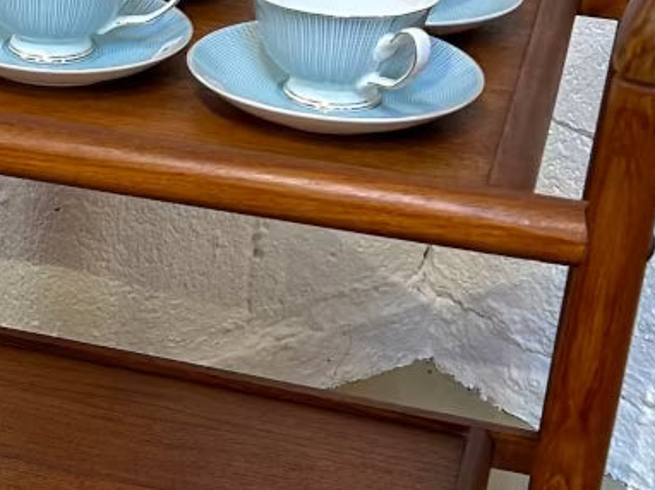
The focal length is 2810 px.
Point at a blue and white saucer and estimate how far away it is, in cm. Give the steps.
Position in the image: (268, 98)
Edges: (192, 72), (475, 98)
Size in pixels = sqrt((475 - 192)^2 + (98 - 72)^2) = 284 px
True size ≈ 16.2 cm
Depth = focal length * true size / size in pixels = 2810 * 16.2 / 284 = 160.3 cm
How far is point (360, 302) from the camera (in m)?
2.371
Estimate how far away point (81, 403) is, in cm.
202.9
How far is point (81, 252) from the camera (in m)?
2.283
